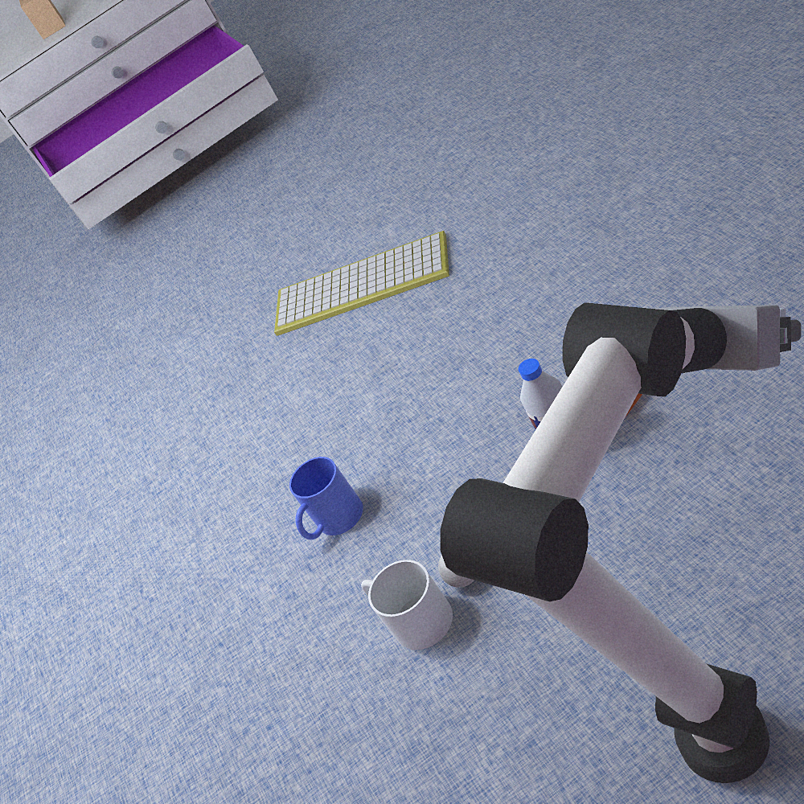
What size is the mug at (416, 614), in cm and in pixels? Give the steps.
Physical span ≈ 12.1 cm
Opposite edges: (385, 568), (436, 643)
Span in pixels = √((436 - 385)² + (643 - 568)²) = 91 px
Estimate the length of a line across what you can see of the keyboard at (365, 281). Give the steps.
Physical span ≈ 35.7 cm
Opposite edges: (276, 313), (447, 252)
Span in pixels = √((447 - 276)² + (313 - 252)²) = 182 px
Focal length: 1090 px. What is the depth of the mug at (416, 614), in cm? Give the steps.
Distance = focal length · physical span / span in pixels = 1090 · 12.1 / 91 = 144.9 cm
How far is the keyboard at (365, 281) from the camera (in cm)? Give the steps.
Distance = focal length · physical span / span in pixels = 1090 · 35.7 / 182 = 213.8 cm
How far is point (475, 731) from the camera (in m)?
1.35
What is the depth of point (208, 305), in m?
2.27
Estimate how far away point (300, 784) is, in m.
1.41
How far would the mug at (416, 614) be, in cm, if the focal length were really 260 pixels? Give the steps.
Distance = focal length · physical span / span in pixels = 260 · 12.1 / 91 = 34.6 cm
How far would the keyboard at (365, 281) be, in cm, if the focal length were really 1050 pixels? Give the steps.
Distance = focal length · physical span / span in pixels = 1050 · 35.7 / 182 = 206.0 cm
